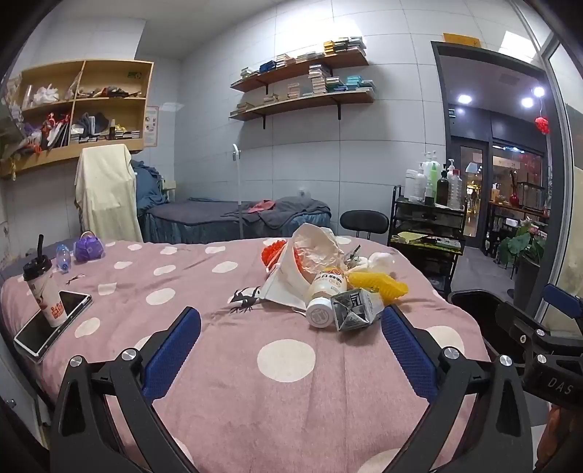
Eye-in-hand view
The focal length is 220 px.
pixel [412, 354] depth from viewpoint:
0.072 m.
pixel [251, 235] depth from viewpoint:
1.059 m.
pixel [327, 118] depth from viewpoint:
1.422 m.
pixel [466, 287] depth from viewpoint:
1.945 m.
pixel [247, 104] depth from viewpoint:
1.552 m.
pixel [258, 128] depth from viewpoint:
1.769 m.
